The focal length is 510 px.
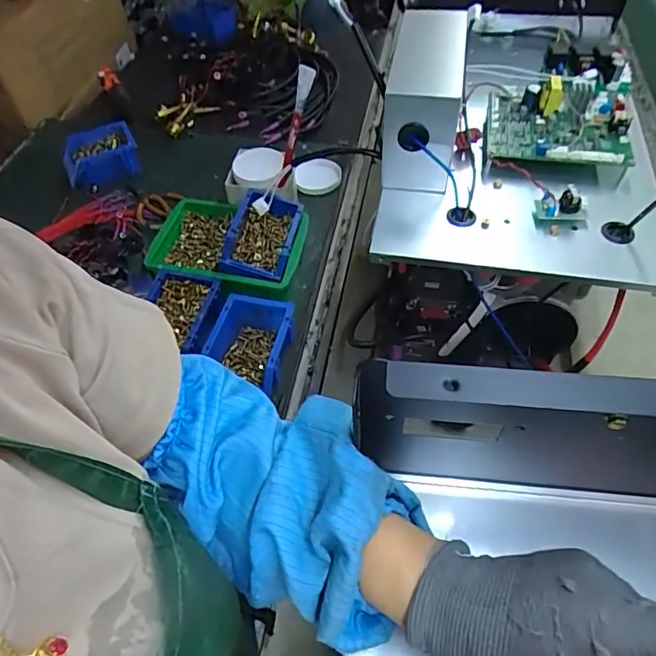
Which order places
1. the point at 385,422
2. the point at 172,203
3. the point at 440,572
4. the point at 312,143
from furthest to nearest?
the point at 312,143 → the point at 172,203 → the point at 385,422 → the point at 440,572

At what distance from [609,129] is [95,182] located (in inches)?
36.96

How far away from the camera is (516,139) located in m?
0.582

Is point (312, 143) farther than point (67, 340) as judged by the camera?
Yes

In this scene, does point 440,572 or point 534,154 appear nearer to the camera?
point 440,572

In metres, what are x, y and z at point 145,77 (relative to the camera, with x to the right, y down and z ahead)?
(-0.461, -0.633, 1.276)

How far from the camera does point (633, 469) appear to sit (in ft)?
1.009

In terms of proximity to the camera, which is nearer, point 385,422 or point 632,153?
point 385,422

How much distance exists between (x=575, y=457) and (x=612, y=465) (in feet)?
0.078

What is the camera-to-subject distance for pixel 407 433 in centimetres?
30.2

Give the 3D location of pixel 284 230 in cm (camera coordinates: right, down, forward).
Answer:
(-7.5, -16.9, 87.8)

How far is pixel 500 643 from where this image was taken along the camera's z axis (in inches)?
8.84

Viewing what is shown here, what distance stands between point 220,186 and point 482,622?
0.995m

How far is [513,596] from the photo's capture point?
23.3 cm

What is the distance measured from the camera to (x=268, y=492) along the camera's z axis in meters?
0.288

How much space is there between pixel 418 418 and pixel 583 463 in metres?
0.111

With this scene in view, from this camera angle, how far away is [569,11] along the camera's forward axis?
813mm

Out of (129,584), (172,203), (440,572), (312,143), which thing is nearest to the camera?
(129,584)

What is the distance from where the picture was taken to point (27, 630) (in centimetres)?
18.5

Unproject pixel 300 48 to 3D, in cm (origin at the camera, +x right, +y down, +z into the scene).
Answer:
(-7.4, -75.5, 136.7)

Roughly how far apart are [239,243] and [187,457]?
23.51 inches

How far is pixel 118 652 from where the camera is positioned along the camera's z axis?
0.209 m

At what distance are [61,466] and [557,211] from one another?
49.0cm
